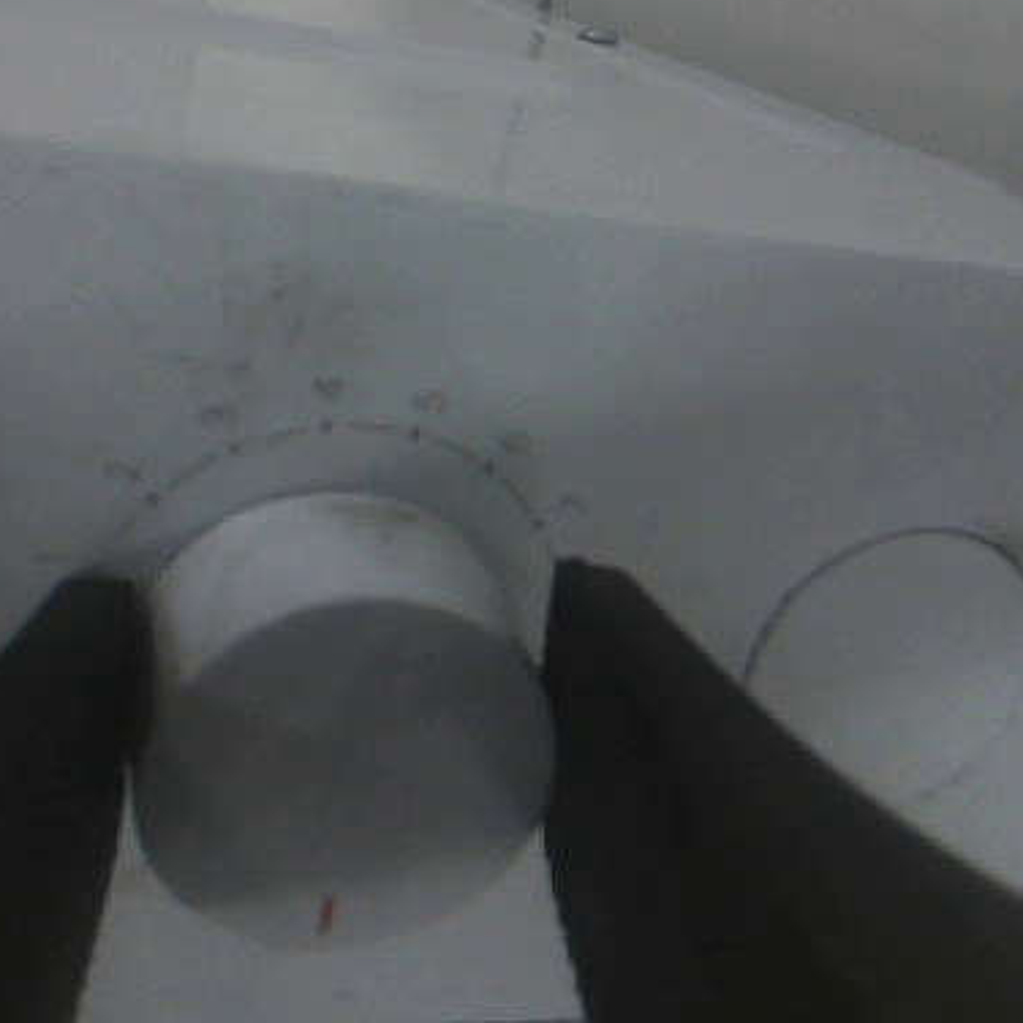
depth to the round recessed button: 14.3 cm
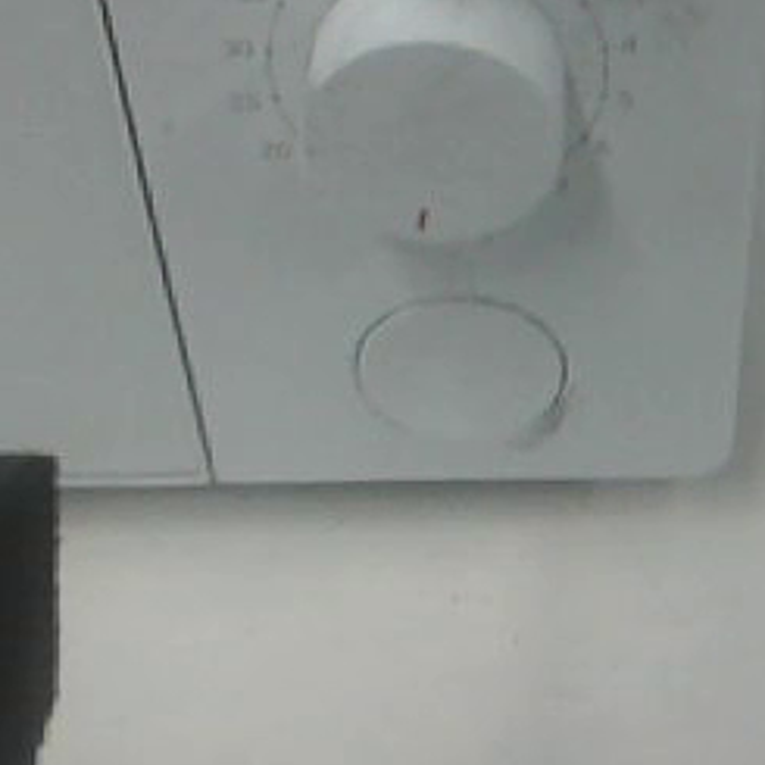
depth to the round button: 26.0 cm
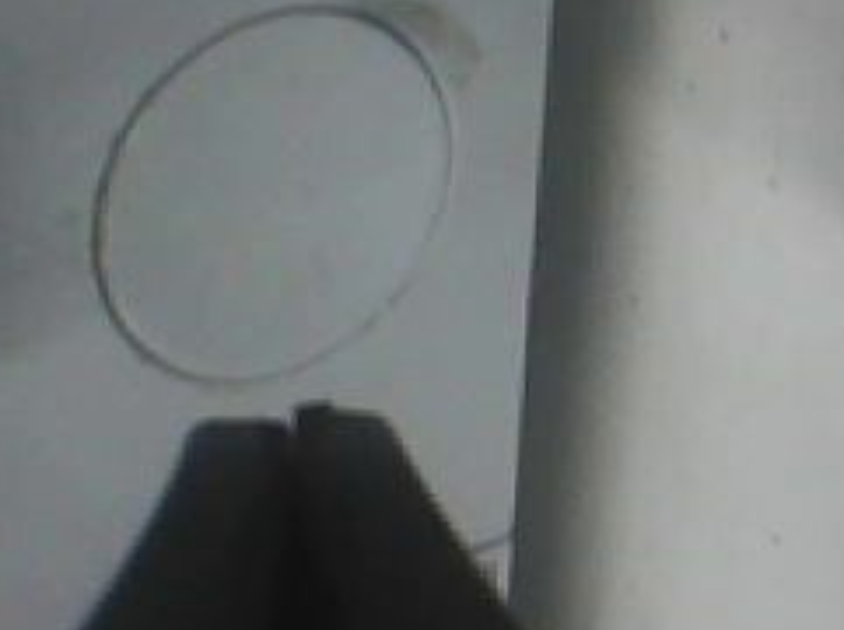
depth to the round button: 15.2 cm
